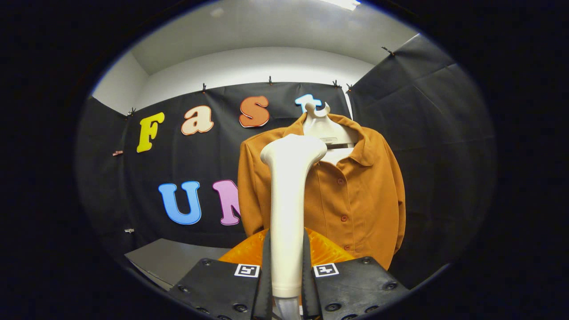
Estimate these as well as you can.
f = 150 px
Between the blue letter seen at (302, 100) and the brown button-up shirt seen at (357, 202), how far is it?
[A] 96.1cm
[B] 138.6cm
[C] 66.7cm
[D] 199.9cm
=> A
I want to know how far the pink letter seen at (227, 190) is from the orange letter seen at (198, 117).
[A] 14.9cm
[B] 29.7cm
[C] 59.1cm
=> C
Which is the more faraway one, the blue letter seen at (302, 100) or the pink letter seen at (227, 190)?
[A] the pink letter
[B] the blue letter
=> B
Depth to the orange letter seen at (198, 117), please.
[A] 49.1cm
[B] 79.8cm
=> B
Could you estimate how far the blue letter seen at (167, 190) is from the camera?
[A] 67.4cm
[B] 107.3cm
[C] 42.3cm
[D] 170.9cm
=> A
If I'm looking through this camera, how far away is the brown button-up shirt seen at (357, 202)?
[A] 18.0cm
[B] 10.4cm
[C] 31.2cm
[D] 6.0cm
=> C
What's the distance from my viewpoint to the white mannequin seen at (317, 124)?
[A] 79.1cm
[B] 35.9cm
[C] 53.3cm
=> B
